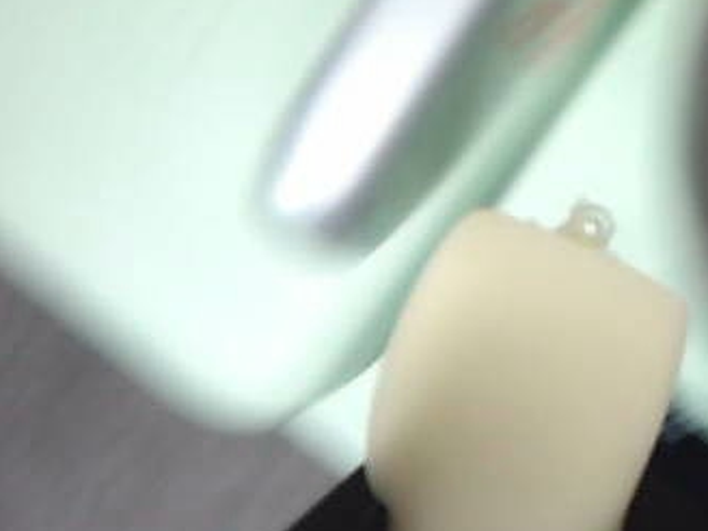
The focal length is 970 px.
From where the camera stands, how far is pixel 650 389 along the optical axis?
0.339 feet

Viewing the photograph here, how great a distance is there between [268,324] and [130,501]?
0.15 m

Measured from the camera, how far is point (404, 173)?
0.20 m

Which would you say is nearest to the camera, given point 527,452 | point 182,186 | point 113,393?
point 527,452

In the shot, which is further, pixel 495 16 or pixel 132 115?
pixel 132 115

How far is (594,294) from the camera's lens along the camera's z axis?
4.25 inches

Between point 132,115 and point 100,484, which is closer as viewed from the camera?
point 132,115

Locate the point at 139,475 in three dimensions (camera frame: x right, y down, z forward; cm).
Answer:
(-7.2, 7.1, 34.8)

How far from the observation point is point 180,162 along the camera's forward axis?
0.753 ft

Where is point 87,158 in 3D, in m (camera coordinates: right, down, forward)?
(-0.061, -0.025, 0.237)

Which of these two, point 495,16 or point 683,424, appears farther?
point 683,424

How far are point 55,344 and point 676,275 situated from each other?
214 millimetres

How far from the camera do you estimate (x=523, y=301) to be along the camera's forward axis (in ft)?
0.35

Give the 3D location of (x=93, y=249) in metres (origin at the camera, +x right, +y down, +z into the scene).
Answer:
(-0.060, -0.004, 0.242)

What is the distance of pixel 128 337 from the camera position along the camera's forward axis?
0.25 meters

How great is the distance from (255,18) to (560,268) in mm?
128

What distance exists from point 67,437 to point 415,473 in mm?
271

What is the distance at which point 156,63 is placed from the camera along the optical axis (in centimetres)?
22.7

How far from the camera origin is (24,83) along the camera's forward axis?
239 millimetres

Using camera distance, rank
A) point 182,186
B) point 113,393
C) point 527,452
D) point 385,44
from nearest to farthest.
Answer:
point 527,452
point 385,44
point 182,186
point 113,393

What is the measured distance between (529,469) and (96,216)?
0.16m

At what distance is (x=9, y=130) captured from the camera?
242 mm

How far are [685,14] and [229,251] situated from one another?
0.12 m
